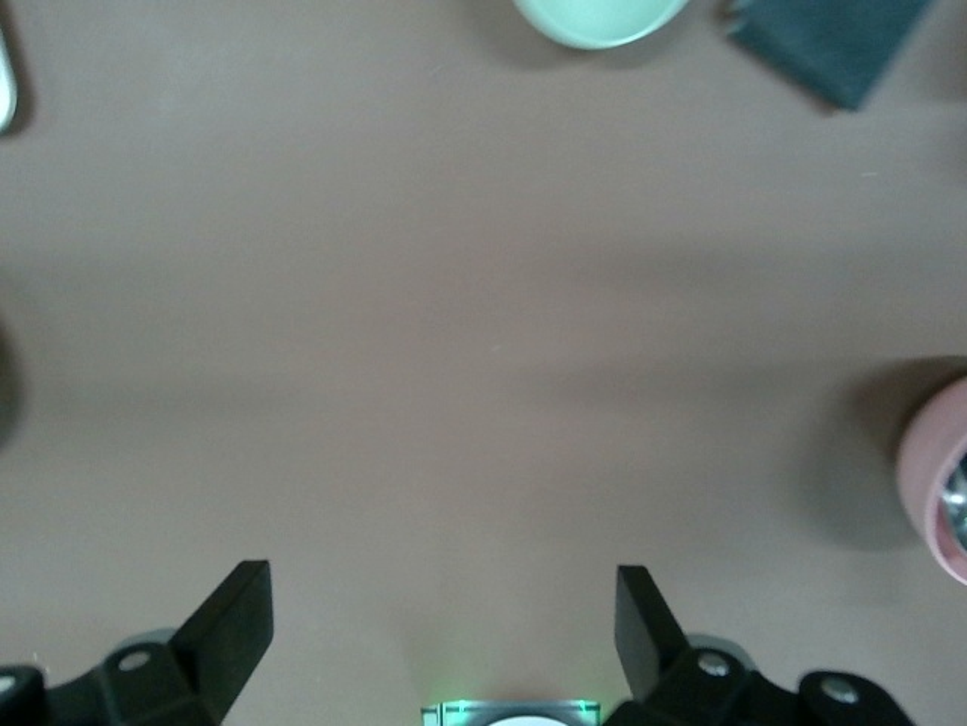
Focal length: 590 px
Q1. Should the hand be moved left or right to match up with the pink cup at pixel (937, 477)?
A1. Easy: right.

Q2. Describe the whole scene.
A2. A plain greyish-beige surface fills most of the view, with a few objects around its edges. A pale green rounded object and a dark teal cloth-like item are at the top, and a pink round container with something shiny inside is at the right. Two black gripper jaws reach in from the bottom, with a greenish glow between them.

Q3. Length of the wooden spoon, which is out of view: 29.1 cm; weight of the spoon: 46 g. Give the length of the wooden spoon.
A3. 29.1 cm

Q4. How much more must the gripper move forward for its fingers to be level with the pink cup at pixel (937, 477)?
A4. It's 26.3 centimeters.

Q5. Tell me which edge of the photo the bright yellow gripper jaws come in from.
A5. The bottom edge, but the jaws are black.

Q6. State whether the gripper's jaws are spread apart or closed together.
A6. The gripper's jaws are spread apart.

